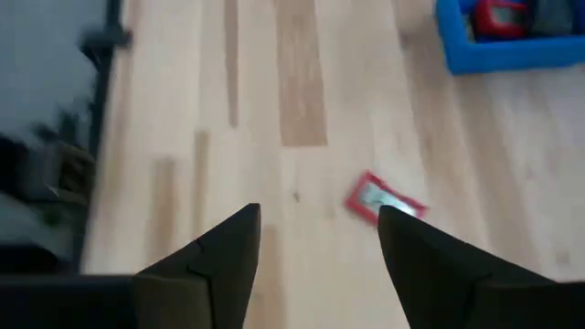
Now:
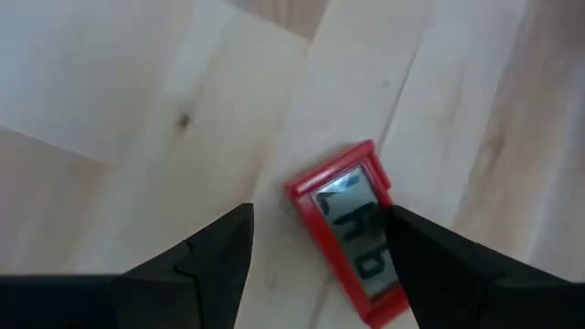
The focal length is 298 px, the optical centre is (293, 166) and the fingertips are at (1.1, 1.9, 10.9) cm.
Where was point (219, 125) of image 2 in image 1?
[309, 190]
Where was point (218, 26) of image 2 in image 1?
[290, 157]
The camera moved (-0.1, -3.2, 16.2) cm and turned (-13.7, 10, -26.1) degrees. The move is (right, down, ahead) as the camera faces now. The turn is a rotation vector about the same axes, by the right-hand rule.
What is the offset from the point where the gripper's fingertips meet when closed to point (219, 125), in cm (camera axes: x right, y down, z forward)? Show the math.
Match in image 1: (309, 190)
Lens distortion: small
With the camera's turn undone = (309, 190) rotated by (13.7, -10, 26.1) degrees = (262, 113)
Disparity in x = 262 − 219 = 43 px
Pixels from centre = 262 − 293 = -31 px
Depth = (focal length × move right − pixels from centre × move ahead) ÷ disparity = (298 × (-0.1) − (-31) × 16.2) ÷ 43 = (-29.8 − (-502.2)) ÷ 43 = 472.4 ÷ 43 = 11.0 cm
Right of the camera = (x − centre x) × depth ÷ focal length = (219 − 293) × 11.0 ÷ 298 = -2.7 cm
Down from the camera = (y − centre y) × depth ÷ focal length = (125 − 166) × 11.0 ÷ 298 = -1.5 cm
Offset = (right, down, depth) − fingertips = (-2.7, -1.5, 11.0) − (1.1, 1.9, 10.9) = (-3.8, -3.4, 0.1) cm
Between the fingers? no
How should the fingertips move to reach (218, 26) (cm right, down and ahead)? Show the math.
Match in image 1: (290, 157)
Lens distortion: small
With the camera's turn undone = (290, 157) rotated by (13.7, -10, 26.1) degrees = (259, 73)
Disparity in y = 73 − 26 = 47 px
Pixels from centre = 73 − 166 = -93 px
Depth = (focal length × move down − pixels from centre × move ahead) ÷ disparity = (298 × (-3.2) − (-93) × 16.2) ÷ 47 = (-953.6 − (-1506.6)) ÷ 47 = 553 ÷ 47 = 11.8 cm
Right of the camera = (x − centre x) × depth ÷ focal length = (218 − 293) × 11.8 ÷ 298 = -3.0 cm
Down from the camera = (y − centre y) × depth ÷ focal length = (26 − 166) × 11.8 ÷ 298 = -5.5 cm
Offset = (right, down, depth) − fingertips = (-3.0, -5.5, 11.8) − (1.1, 1.9, 10.9) = (-4.1, -7.4, 0.9) cm
Between the fingers? no
